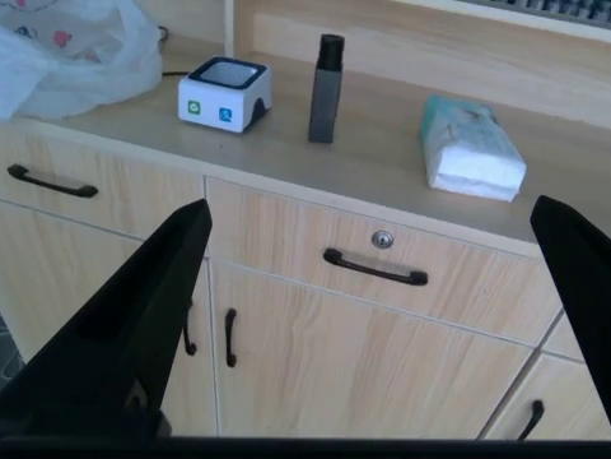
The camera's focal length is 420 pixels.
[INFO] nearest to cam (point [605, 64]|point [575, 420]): Point [575, 420]
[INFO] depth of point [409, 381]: 59 centimetres
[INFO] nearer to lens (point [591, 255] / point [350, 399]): Point [591, 255]
